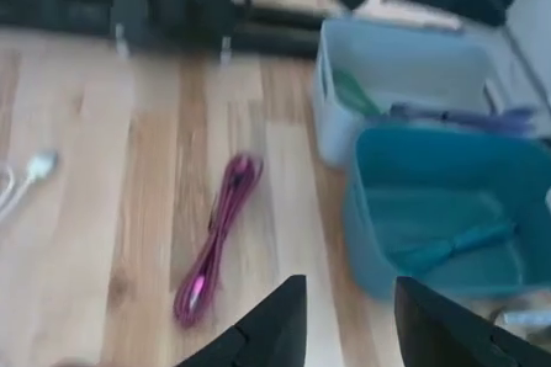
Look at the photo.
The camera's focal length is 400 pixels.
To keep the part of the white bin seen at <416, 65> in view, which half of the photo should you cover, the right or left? left
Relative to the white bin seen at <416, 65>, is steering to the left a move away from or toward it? away from
